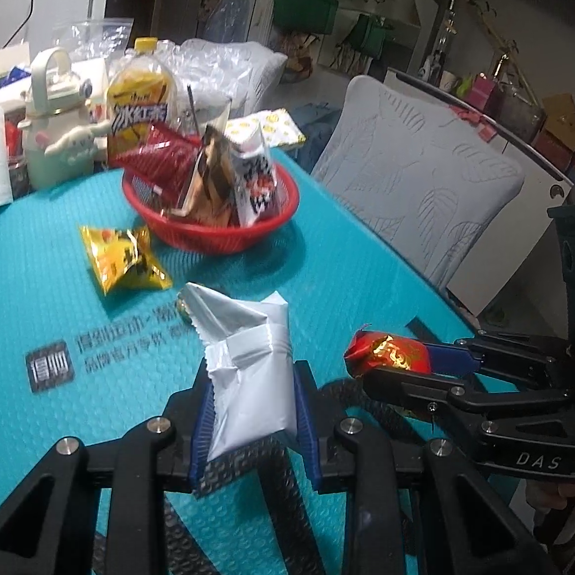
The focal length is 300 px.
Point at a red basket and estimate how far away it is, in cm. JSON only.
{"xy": [191, 237], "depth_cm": 25.5}
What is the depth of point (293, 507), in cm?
15.6
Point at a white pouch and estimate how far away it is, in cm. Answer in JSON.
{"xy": [246, 340], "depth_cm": 10.3}
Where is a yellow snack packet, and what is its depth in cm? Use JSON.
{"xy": [122, 257], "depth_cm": 23.4}
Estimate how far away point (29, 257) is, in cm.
24.2
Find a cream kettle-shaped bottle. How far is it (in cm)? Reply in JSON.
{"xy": [59, 145], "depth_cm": 26.6}
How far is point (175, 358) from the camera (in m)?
0.217
